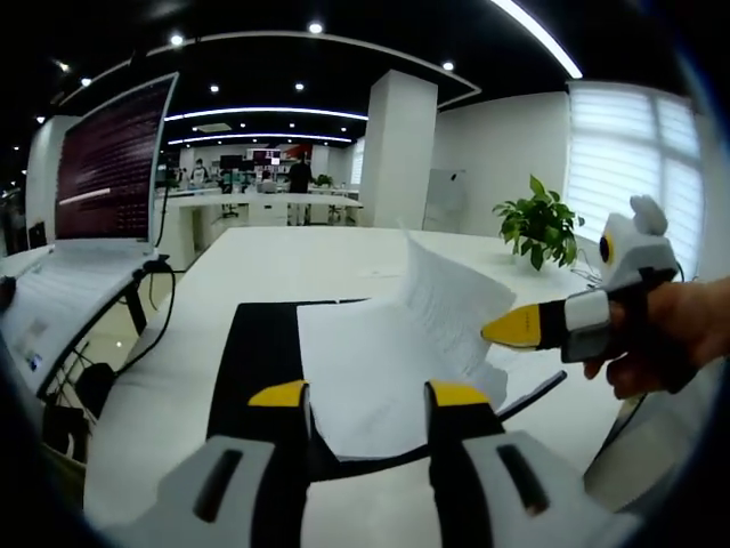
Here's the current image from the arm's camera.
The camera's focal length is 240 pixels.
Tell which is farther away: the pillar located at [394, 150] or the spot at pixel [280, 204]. The pillar located at [394, 150].
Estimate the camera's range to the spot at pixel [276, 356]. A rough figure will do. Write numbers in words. One foot.
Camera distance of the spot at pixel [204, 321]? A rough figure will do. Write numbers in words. One foot.
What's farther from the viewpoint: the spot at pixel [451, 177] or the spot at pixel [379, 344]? The spot at pixel [451, 177].
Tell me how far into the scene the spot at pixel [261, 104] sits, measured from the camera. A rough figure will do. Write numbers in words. Twelve feet.
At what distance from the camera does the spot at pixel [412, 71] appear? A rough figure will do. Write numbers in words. Eight feet.
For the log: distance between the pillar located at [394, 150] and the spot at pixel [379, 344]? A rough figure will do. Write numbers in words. Nine feet.
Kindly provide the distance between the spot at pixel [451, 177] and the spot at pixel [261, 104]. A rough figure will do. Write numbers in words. Thirteen feet.
